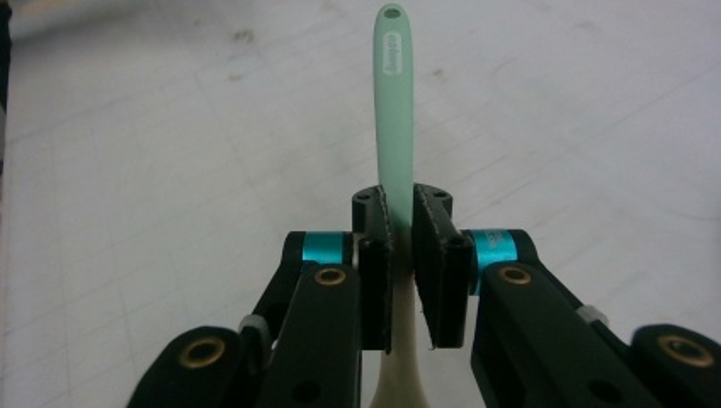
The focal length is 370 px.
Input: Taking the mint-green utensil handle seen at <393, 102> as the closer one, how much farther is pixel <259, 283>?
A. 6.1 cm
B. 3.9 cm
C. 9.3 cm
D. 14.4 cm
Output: A
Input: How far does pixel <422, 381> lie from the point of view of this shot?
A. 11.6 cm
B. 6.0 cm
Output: A
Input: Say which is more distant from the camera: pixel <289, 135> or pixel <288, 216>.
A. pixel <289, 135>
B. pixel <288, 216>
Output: A
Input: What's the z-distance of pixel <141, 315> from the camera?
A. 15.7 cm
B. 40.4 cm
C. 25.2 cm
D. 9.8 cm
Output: A
